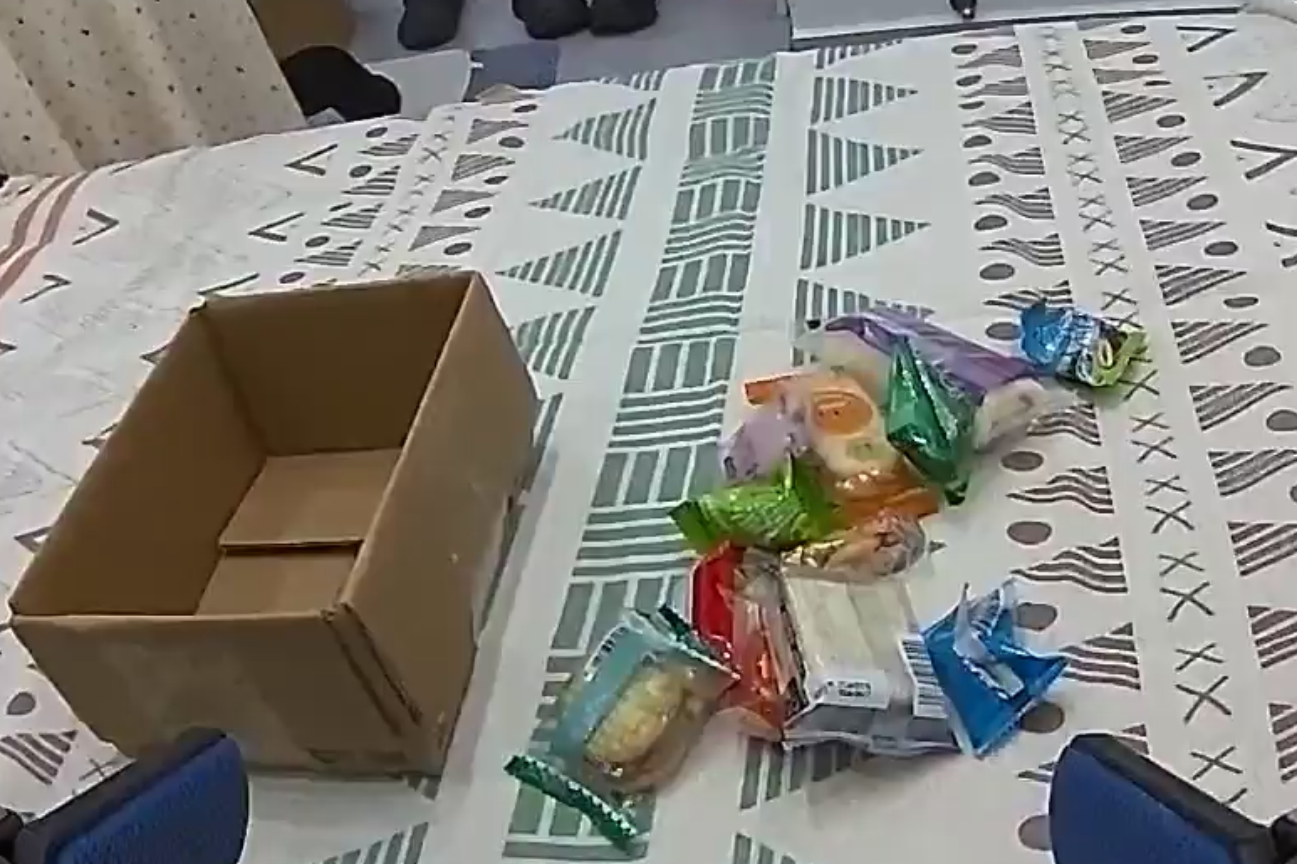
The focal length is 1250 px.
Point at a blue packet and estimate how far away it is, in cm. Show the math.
Position in the image: (987, 668)
Opposite edges: (949, 613), (1023, 716)
Size in pixels = √((1023 − 949)² + (716 − 613)²) = 127 px
True size ≈ 4.4 cm
Depth = focal length × true size / size in pixels = 1250 × 4.4 / 127 = 43.3 cm
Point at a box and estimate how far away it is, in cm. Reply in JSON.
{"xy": [269, 562], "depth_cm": 55.2}
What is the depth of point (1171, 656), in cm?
41.5
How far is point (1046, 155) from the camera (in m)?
0.684
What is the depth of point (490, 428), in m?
0.513
